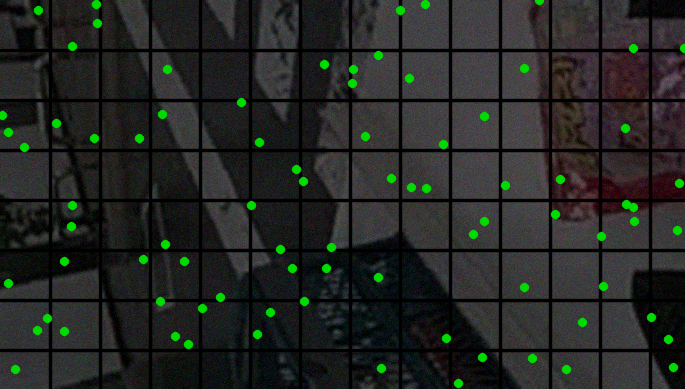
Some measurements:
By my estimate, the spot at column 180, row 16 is 4.30 m from the camera.
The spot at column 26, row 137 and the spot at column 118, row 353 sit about 5.02 m from each other.
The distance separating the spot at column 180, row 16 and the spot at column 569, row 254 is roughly 4.20 m.
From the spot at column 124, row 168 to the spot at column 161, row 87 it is 2.51 m.
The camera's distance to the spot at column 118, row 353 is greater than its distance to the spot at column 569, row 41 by 9.59 m.
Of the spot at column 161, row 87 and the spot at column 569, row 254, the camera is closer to the spot at column 569, row 254.
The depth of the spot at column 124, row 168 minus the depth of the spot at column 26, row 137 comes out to -5.28 m.
